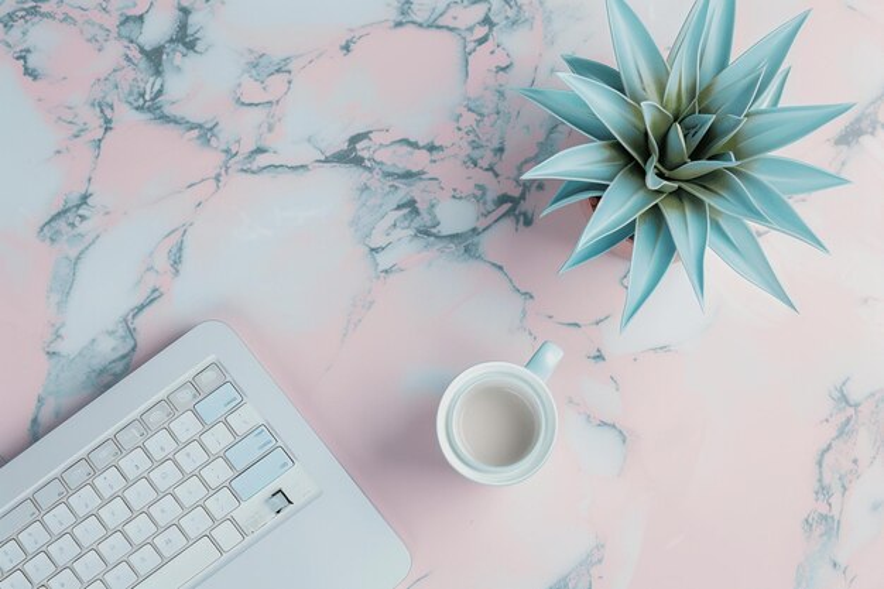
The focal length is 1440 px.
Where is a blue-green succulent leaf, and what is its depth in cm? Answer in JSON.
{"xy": [780, 127], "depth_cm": 83.0}
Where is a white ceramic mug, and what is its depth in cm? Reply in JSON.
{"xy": [526, 391], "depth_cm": 90.0}
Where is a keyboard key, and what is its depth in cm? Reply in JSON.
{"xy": [261, 473], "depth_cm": 89.8}
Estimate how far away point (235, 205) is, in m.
0.945
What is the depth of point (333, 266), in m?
0.945
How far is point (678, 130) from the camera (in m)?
0.828
